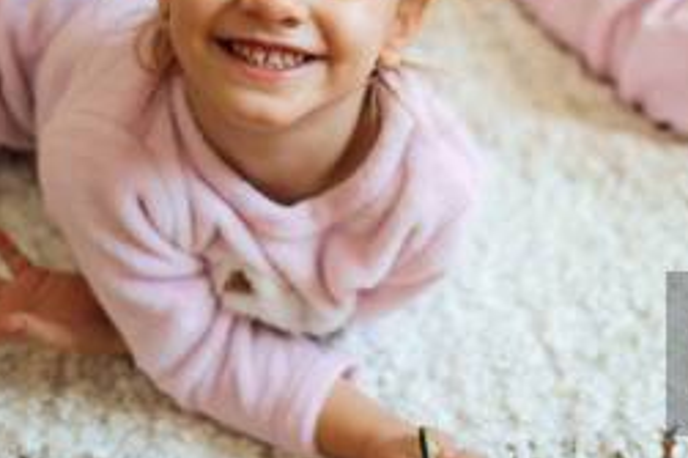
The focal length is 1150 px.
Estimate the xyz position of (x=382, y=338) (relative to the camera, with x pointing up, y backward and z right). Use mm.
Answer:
(-70, -742, 26)

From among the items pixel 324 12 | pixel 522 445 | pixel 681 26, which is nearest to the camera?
pixel 324 12

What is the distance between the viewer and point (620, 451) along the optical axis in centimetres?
67

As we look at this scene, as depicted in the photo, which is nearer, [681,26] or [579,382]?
[579,382]

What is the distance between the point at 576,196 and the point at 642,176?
6 centimetres

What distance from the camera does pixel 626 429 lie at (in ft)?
2.24

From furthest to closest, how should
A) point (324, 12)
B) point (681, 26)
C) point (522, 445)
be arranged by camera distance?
1. point (681, 26)
2. point (522, 445)
3. point (324, 12)

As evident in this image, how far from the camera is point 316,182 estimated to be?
641 millimetres

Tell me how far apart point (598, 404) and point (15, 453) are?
1.11 feet

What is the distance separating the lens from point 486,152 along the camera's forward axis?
2.85 ft

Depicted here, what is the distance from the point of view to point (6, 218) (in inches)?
32.9

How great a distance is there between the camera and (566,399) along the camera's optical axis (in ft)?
2.31

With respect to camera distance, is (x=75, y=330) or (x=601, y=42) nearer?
(x=75, y=330)

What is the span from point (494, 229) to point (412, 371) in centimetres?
14

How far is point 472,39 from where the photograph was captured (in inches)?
37.9

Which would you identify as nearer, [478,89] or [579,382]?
[579,382]

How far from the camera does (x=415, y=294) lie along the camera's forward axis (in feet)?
2.32

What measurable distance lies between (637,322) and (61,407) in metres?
0.36

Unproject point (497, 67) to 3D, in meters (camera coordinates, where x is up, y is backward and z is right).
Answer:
(0.13, -0.94, 0.13)

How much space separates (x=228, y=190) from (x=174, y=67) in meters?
0.07

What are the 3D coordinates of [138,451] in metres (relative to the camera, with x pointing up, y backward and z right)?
(-0.13, -0.69, -0.11)

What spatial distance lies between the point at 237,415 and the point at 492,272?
21 cm

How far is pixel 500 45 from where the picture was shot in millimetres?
961
